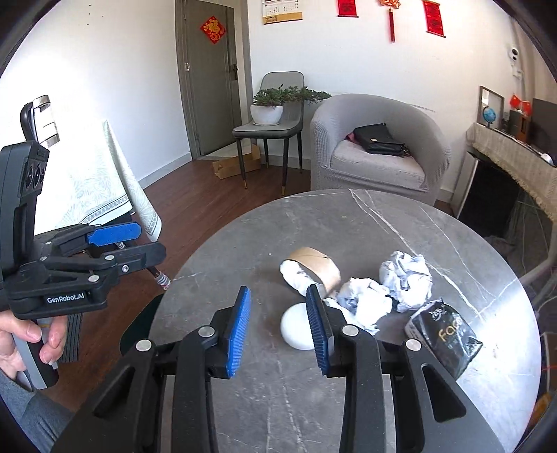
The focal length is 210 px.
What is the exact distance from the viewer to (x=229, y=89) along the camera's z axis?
2.175 meters

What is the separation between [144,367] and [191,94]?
248.2cm

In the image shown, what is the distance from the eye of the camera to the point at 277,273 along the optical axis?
0.218 metres

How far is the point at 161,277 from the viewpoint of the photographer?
794mm

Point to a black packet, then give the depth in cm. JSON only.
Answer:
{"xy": [444, 340], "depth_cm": 11.5}

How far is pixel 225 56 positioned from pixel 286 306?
2876 mm

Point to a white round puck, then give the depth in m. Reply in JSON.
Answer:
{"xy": [296, 331], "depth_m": 0.155}

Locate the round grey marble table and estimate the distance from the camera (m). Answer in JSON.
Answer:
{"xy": [383, 237], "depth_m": 0.253}

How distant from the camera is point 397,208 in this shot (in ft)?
0.995

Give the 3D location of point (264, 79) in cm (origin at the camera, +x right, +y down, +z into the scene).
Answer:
(-10.5, -119.0, 132.3)

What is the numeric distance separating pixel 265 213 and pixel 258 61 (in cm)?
166.3

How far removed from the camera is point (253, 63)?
51.10 inches

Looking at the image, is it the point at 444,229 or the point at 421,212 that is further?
the point at 421,212

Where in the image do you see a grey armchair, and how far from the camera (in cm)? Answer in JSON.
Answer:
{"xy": [376, 153], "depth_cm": 98.4}

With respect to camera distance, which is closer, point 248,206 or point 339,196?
point 339,196

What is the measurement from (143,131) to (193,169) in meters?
0.665

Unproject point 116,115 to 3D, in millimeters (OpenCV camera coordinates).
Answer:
(-1369, -1009, 1199)

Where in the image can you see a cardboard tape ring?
(313, 270)

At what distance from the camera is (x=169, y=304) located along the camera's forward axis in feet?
0.618

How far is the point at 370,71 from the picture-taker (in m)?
1.027

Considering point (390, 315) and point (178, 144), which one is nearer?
point (390, 315)

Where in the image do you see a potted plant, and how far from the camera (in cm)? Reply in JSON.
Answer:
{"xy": [272, 108], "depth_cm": 117.7}

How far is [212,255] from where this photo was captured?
24.2 cm
